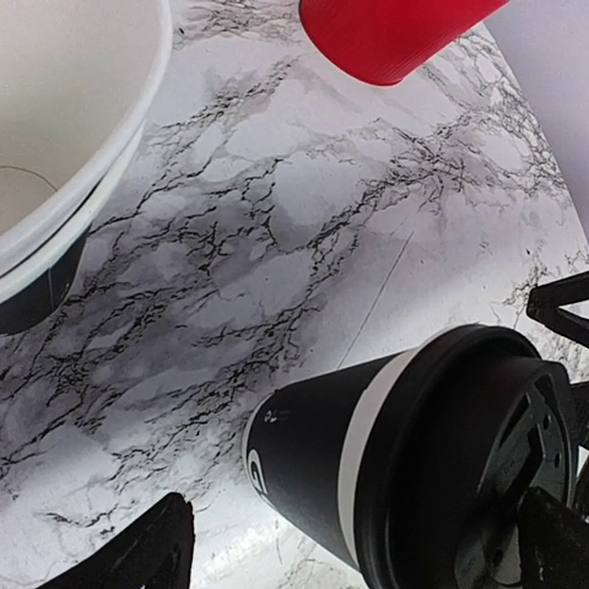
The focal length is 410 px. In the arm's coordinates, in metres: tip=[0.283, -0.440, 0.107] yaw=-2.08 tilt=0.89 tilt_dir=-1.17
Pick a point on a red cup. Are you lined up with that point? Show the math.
Red cup: at (376, 39)
Spot straight below the gripper: (353, 518)
Offset right in the image ≈ 0.067 m
Offset up in the image ≈ 0.254 m
Image right, in the arm's axes = (cos(yaw), sin(yaw)) = (cos(-2.08), sin(-2.08)) = (-0.487, -0.873)
Image up, in the arm's axes = (-sin(yaw), cos(yaw)) = (0.873, -0.487)
Move = offset right × image right + offset up × image up = 0.067 × (-0.487, -0.873) + 0.254 × (0.873, -0.487) = (0.189, -0.182) m
Goal = tip + move = (0.283, -0.440) + (0.189, -0.182) = (0.472, -0.622) m
Distance to move = √(0.189² + (-0.182)²) = 0.262 m
Lined up (within 0.02 m)? 0.262 ≥ 0.02, so no
